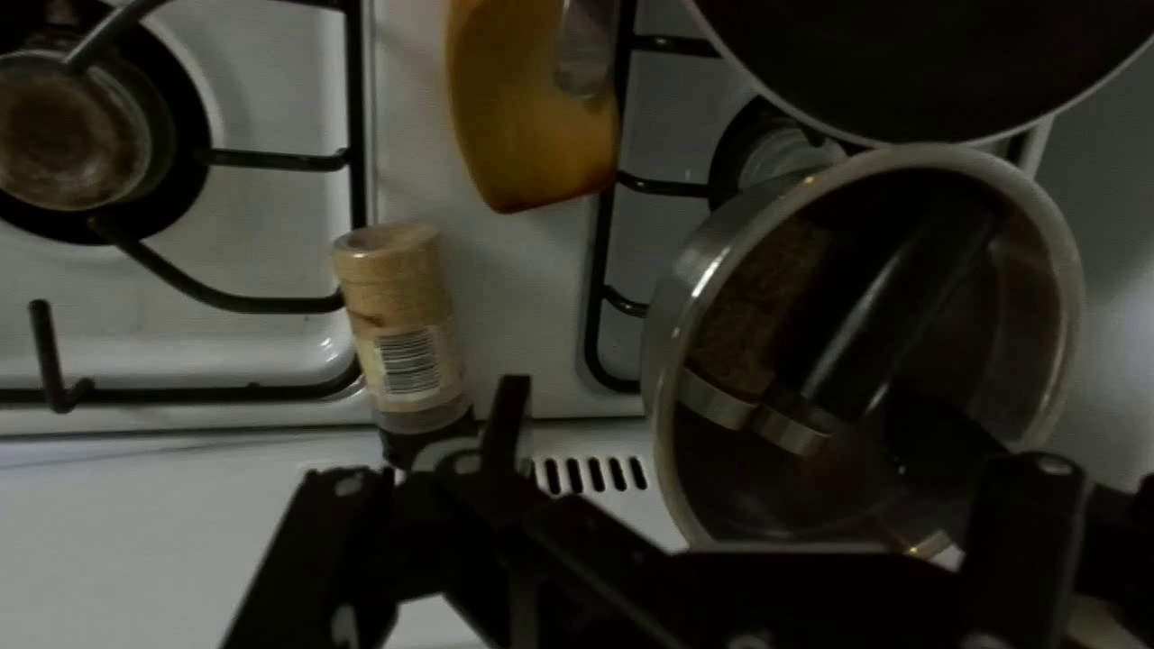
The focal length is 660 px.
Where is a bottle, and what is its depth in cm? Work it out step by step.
Pixel: (407, 334)
Endpoints: (379, 224), (433, 432)
Span in pixels = sqrt((433 - 379)**2 + (432 - 224)**2) = 215 px
Physical span ~ 9.1 cm
Distance = focal length * physical span / span in pixels = 660 * 9.1 / 215 = 27.9 cm
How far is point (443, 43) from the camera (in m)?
0.267
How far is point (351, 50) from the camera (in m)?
0.262
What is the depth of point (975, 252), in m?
0.247
